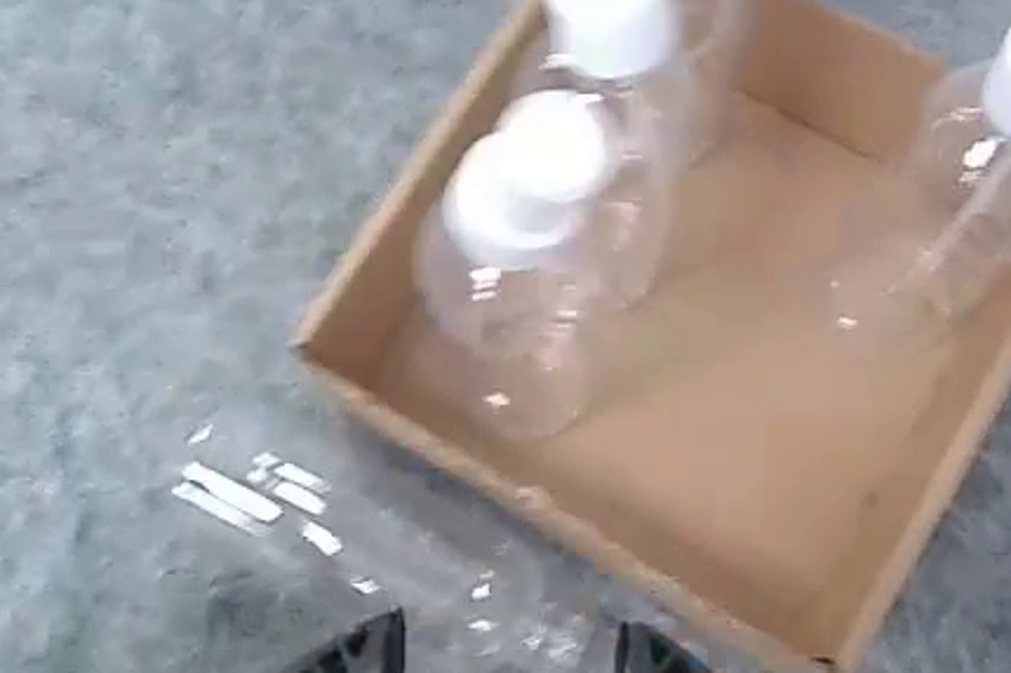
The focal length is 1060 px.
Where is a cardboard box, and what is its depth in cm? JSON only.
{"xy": [765, 478], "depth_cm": 33.9}
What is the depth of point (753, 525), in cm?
33.4
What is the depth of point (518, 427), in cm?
33.5
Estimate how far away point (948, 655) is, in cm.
31.2
